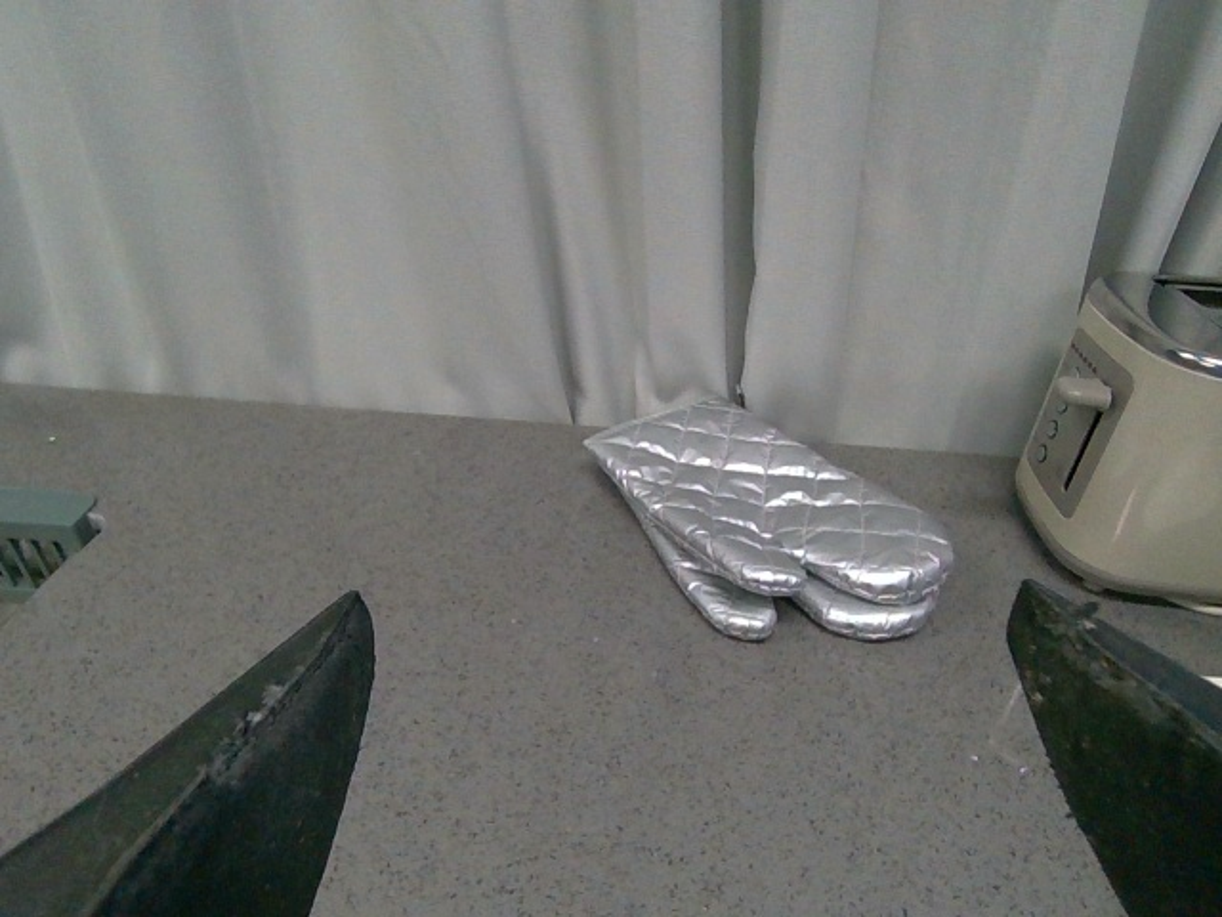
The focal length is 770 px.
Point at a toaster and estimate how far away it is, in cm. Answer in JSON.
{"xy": [1117, 478], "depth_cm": 48.9}
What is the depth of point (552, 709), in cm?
43.7
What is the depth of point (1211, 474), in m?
0.461
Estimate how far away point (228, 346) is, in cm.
70.4
